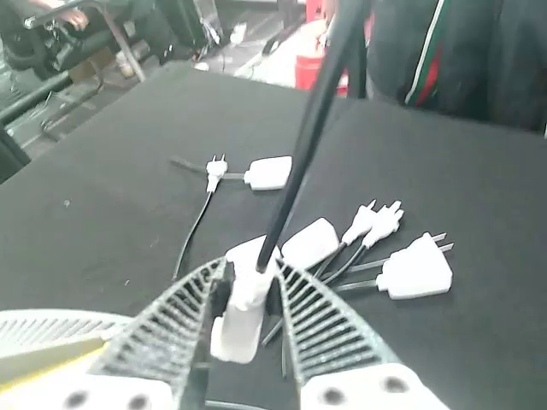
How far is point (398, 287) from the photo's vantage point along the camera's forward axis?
1.044 feet

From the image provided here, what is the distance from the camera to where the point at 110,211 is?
0.464m

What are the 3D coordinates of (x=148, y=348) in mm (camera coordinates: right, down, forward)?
(-26, 33, 86)

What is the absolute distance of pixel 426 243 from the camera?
12.88 inches

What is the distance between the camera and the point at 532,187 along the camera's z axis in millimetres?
357

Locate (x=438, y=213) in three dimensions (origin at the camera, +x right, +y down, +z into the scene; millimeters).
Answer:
(157, 11, 362)

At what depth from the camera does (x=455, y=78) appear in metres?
0.471

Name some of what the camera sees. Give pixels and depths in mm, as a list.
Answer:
- white plug (240, 328): 119 mm

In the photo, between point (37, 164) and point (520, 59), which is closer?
point (520, 59)

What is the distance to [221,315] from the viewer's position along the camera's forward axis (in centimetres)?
11.7

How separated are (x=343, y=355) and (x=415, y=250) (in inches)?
10.33

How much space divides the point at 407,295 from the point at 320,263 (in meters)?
0.077

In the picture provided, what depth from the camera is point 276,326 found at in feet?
1.052

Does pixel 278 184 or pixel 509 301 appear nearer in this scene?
pixel 509 301

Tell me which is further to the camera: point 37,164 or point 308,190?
point 37,164

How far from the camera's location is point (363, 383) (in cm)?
7.4

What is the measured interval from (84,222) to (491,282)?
1.395 ft

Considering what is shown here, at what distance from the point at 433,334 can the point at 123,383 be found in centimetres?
27.8
